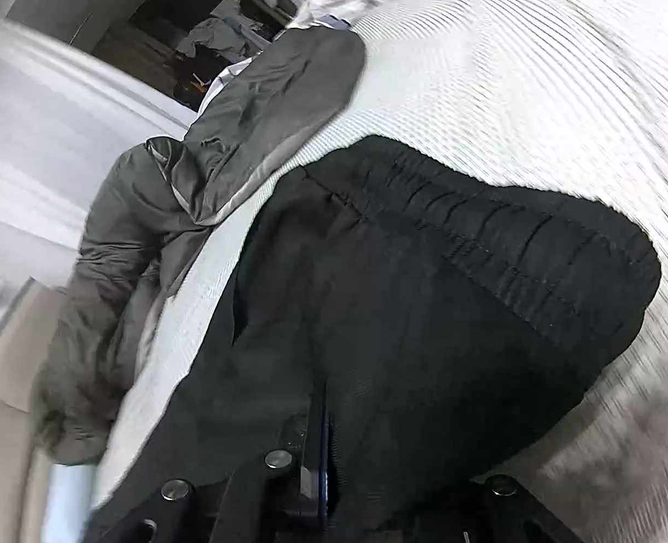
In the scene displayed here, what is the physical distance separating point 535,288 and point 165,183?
2.799 ft

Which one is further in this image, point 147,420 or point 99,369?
point 99,369

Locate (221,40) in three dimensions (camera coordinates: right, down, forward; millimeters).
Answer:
(-1260, -2706, 2943)

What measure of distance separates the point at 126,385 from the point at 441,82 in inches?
38.48

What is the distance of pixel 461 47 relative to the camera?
291mm

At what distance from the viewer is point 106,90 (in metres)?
1.398

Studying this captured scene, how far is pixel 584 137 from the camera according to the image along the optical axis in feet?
0.462

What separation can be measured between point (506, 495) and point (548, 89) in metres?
0.250

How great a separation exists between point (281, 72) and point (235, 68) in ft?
1.668

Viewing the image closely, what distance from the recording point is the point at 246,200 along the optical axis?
64.0 centimetres

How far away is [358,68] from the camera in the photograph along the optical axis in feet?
1.774

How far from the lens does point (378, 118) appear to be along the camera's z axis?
1.171 ft

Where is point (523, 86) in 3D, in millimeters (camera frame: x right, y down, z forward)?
(146, -147, 195)

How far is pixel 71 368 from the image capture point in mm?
689

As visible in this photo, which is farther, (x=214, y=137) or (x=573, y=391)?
(x=214, y=137)

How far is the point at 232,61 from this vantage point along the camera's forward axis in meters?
3.131

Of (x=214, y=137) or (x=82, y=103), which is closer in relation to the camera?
(x=214, y=137)
